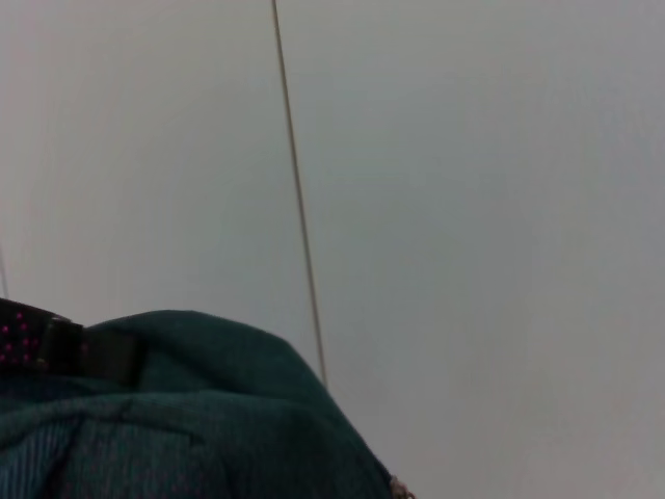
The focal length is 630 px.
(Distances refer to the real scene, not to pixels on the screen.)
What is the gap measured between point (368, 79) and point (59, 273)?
329 millimetres

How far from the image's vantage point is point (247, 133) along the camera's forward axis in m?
0.475

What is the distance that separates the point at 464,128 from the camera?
405 mm

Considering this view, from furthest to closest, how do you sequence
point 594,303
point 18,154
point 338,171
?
1. point 18,154
2. point 338,171
3. point 594,303

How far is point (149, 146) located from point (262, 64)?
11.9 cm

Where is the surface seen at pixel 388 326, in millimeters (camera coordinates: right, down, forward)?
(34, 52, 435)

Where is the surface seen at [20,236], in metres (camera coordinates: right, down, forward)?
(-0.292, -0.014, 0.581)

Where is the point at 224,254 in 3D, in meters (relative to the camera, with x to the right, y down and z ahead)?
(-0.090, 0.002, 0.495)

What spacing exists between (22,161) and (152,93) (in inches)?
6.19

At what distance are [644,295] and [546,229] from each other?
0.214ft

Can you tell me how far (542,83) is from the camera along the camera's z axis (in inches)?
15.00

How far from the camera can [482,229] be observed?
0.401 metres

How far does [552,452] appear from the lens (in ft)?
1.260

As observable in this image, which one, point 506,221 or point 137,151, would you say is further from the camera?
point 137,151

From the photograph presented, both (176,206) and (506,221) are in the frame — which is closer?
(506,221)

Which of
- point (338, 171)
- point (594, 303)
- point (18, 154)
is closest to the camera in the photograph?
point (594, 303)

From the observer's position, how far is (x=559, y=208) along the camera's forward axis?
37.7 centimetres

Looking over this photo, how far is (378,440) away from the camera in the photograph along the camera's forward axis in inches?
17.24

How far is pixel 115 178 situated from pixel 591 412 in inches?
15.70

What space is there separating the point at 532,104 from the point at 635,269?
0.114m

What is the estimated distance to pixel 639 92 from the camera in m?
0.352

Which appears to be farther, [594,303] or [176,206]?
[176,206]

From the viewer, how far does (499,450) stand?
15.66 inches
